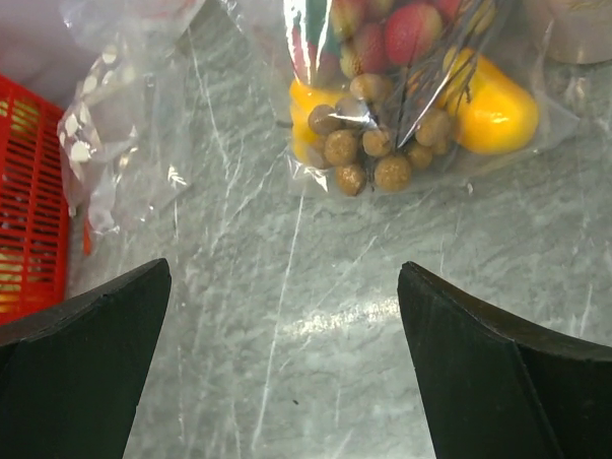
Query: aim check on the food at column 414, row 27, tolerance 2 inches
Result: no
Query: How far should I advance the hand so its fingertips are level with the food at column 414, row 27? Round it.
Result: approximately 18 centimetres
